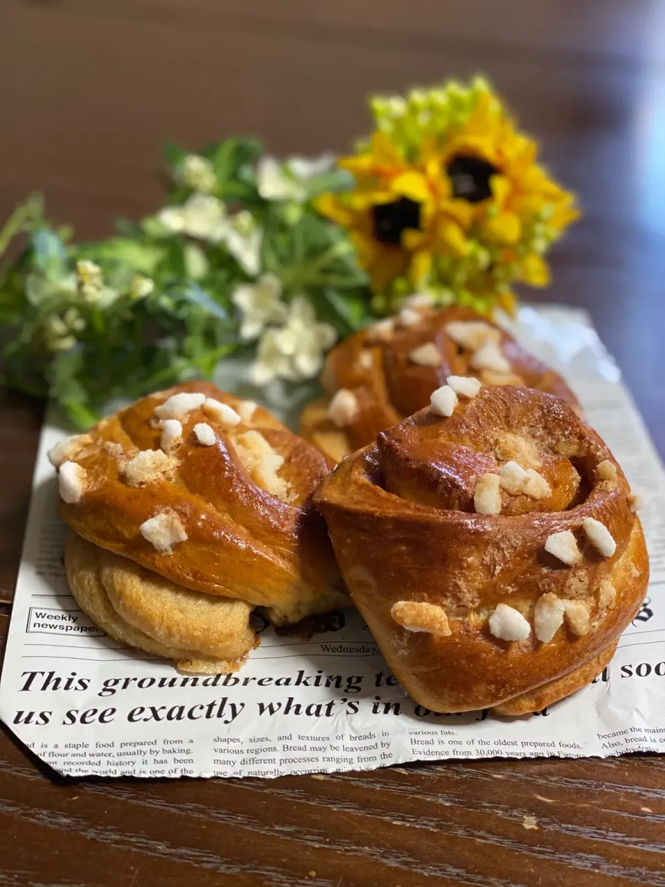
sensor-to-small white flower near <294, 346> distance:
48.9 cm
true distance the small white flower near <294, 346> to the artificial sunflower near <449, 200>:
8.2 cm
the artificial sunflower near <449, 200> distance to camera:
48.4 cm
